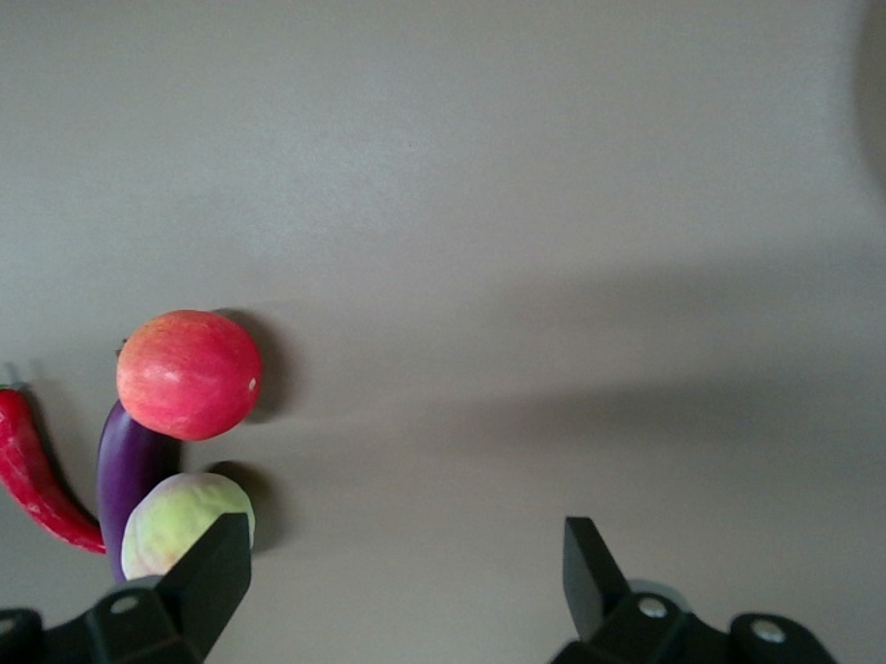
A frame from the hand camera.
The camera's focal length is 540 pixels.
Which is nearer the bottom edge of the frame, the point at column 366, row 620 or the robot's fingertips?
the point at column 366, row 620
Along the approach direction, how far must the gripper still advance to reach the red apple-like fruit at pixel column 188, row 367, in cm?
13.6 centimeters
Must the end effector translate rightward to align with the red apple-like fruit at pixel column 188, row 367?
nope
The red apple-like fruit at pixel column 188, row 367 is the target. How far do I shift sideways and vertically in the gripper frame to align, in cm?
left by 13.0 centimeters; up by 2.6 centimeters
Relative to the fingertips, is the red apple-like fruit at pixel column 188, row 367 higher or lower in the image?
higher
